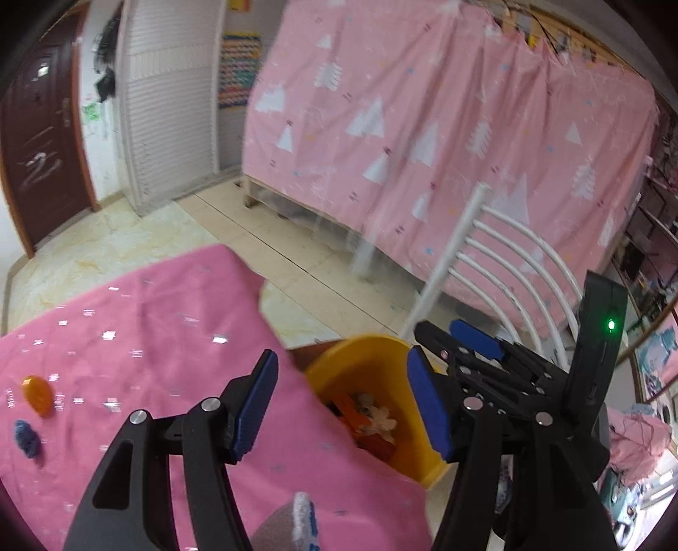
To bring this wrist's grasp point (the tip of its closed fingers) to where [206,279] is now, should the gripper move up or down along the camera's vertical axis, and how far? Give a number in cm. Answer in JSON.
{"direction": "up", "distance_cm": 4.4}

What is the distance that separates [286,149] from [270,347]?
135.4 cm

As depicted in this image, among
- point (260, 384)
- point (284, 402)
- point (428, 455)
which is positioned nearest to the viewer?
point (260, 384)

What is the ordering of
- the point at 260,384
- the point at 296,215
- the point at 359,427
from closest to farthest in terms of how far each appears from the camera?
the point at 260,384 → the point at 359,427 → the point at 296,215

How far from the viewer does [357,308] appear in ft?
4.157

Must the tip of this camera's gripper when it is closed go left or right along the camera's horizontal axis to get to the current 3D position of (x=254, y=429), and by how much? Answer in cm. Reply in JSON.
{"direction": "left", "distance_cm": 3.1}

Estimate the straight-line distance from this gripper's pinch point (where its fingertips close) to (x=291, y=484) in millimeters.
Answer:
109

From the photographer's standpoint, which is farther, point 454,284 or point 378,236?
point 378,236

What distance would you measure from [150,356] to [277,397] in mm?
125

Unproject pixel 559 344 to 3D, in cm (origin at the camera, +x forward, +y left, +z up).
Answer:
(28.2, -32.8, -8.3)

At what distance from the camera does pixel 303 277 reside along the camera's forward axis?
1.342 m

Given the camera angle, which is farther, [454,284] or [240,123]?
[240,123]

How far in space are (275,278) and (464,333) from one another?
46.54 inches

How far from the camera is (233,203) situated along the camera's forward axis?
5.689 ft

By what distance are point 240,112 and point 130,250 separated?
1.410m

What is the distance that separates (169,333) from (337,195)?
3.804ft

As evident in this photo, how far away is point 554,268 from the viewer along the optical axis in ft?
2.660

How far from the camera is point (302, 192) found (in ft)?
4.456

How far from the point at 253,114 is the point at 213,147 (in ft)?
2.208

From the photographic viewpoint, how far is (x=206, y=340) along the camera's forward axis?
0.209 m

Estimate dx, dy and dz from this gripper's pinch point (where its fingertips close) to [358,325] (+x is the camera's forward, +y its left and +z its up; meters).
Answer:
(1.068, -0.085, -0.136)

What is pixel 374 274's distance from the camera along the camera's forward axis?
1.343 meters

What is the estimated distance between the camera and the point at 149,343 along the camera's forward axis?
0.191 m

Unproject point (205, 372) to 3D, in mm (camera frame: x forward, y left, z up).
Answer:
(189, 113, -70)

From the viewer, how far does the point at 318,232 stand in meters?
1.444

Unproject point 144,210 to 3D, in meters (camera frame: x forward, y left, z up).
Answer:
(1.508, 1.498, 0.595)

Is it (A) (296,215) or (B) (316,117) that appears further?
(A) (296,215)
